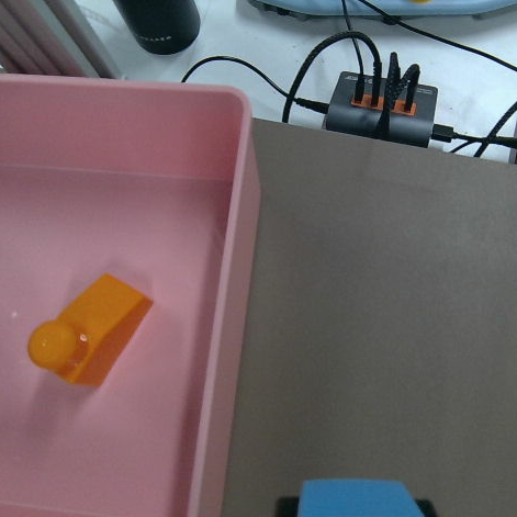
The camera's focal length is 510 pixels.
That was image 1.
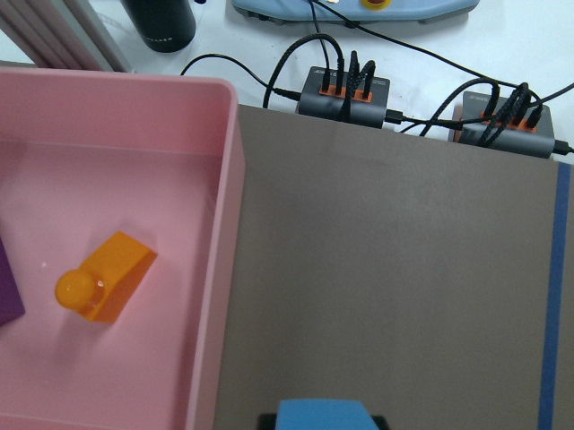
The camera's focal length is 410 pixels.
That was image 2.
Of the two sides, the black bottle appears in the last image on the left.
